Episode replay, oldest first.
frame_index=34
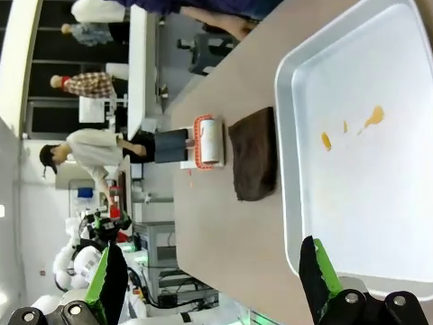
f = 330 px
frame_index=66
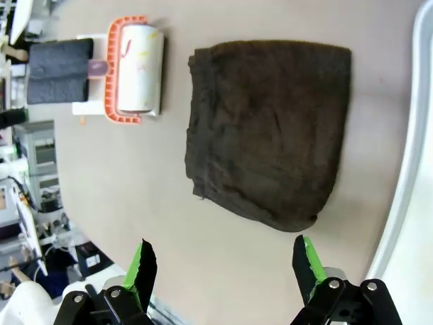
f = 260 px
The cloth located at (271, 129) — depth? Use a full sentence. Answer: The cloth located at (271, 129) lies at roughly 0.23 m from the camera.
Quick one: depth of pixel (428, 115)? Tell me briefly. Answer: Pixel (428, 115) lies at roughly 0.15 m from the camera.
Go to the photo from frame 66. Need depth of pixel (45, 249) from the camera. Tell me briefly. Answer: The distance between the lens and pixel (45, 249) is 1.72 m.
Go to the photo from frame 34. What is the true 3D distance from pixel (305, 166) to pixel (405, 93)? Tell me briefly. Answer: As the crow flies, pixel (305, 166) to pixel (405, 93) is 0.21 m.
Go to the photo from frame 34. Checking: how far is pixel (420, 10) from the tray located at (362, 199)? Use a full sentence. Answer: In the real scene, pixel (420, 10) and the tray located at (362, 199) are separated by 0.25 m, point to point.
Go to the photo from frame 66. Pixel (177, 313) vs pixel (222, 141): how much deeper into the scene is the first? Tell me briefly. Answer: The extra depth of pixel (177, 313) over pixel (222, 141) is 0.13 m.
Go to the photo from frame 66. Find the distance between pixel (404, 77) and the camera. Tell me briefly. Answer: The depth of pixel (404, 77) is 0.16 m.
